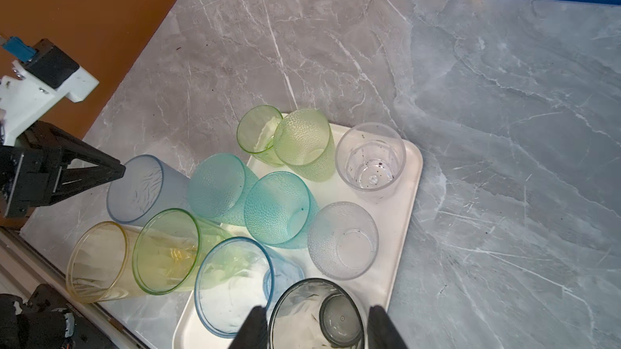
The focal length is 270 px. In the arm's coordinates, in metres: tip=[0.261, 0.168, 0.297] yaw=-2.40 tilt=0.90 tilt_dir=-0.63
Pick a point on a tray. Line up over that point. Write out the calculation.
Tray: at (198, 347)
Where the gripper would land: (374, 297)
Error right in the image ≈ -0.249 m
Error up in the image ≈ -0.058 m
Image right, in the arm's axes = (cos(yaw), sin(yaw)) = (cos(-2.40), sin(-2.40)) = (-0.737, -0.675)
Image up, in the arm's axes = (-sin(yaw), cos(yaw)) = (0.675, -0.737)
Move = error right * image right + error up * image up = -0.249 * (-0.737, -0.675) + (-0.058) * (0.675, -0.737) = (0.144, 0.211) m
Goal = tip + move = (0.261, 0.168) + (0.144, 0.211) = (0.405, 0.379) m
Length of the move = sqrt(0.144^2 + 0.211^2) = 0.255 m
Lined up before the move (within 0.02 m)? 0.255 >= 0.02, so no
